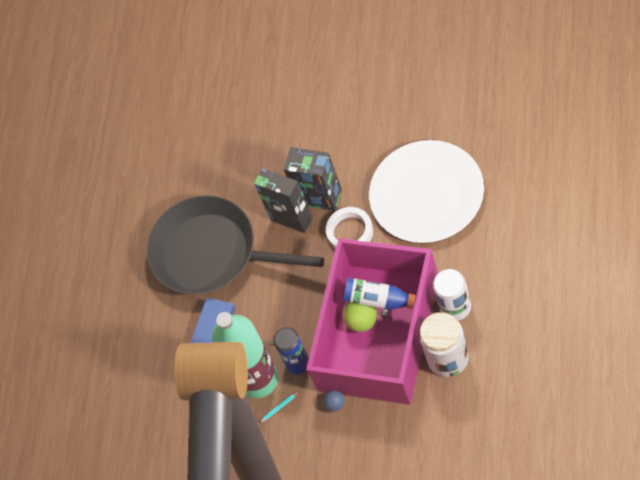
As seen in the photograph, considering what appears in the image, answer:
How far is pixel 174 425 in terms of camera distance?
359.0 cm

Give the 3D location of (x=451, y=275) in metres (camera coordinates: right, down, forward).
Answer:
(0.269, 0.073, 3.493)

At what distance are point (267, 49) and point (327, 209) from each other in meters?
0.457

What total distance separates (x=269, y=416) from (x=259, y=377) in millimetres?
103

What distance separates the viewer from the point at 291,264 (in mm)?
3657

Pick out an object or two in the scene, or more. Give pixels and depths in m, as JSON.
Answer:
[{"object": "plate", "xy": [426, 191], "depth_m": 3.725}, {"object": "jar", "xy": [444, 344], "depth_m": 3.402}]

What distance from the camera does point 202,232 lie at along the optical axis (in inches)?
148.86

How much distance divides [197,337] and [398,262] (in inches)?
18.02

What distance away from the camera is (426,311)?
11.676ft

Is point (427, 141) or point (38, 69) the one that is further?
point (38, 69)

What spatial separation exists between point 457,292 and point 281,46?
0.830m

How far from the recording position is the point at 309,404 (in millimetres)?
3556

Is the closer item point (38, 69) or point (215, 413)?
point (215, 413)

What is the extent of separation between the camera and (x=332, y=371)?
3449 millimetres

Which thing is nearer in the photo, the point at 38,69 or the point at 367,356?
the point at 367,356

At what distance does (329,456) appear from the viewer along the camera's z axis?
3.497 meters

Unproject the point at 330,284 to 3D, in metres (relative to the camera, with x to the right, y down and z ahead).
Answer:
(0.022, 0.092, 3.537)

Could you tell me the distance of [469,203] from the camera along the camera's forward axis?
12.079 feet
